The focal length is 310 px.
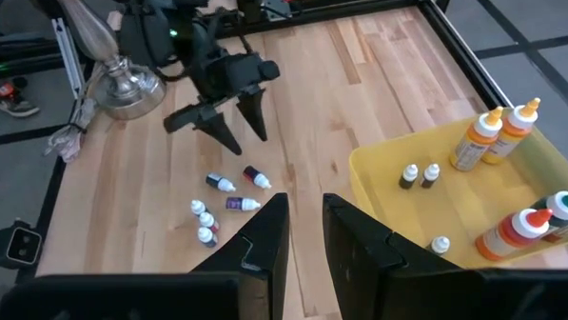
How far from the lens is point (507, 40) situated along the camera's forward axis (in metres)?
1.808

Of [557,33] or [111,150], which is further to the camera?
[557,33]

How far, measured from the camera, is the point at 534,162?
435 mm

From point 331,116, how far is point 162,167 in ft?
0.974

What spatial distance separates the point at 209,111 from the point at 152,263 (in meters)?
0.222

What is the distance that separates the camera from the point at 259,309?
42 mm

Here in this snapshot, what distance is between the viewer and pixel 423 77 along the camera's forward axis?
564 mm

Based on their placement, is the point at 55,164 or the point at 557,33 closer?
the point at 55,164

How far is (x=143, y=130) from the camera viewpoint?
552 millimetres

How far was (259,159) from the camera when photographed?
0.499 meters

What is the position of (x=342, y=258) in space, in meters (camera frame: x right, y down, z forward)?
(0.017, 0.028, 0.089)

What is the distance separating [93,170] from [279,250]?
0.549 m

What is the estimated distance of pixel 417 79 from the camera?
1.846ft

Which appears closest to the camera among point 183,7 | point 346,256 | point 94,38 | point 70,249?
point 346,256

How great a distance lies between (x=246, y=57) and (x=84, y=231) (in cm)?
35.3

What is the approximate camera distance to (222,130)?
0.423m

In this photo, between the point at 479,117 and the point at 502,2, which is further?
the point at 502,2

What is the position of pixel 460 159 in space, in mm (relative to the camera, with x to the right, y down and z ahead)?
(251, -1, 441)

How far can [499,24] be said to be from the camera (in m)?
1.887

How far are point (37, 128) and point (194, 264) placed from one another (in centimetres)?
187.9

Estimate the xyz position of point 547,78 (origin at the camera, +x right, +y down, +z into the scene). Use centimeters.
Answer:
(139.4, -43.0, 162.4)

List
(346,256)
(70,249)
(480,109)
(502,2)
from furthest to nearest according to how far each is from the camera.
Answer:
(502,2) > (480,109) > (70,249) > (346,256)

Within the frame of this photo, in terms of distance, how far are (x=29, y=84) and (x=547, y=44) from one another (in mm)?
3167
